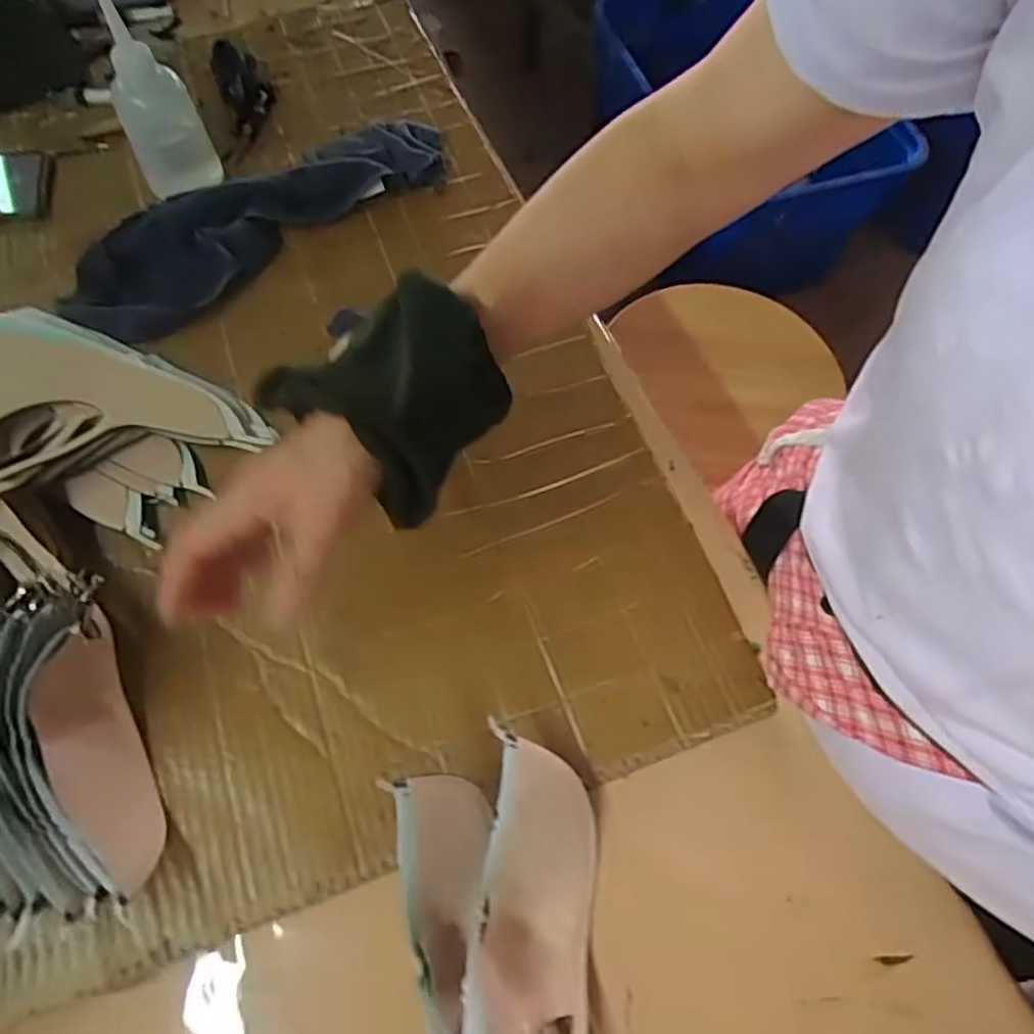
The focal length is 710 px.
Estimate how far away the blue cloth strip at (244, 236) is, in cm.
61.0
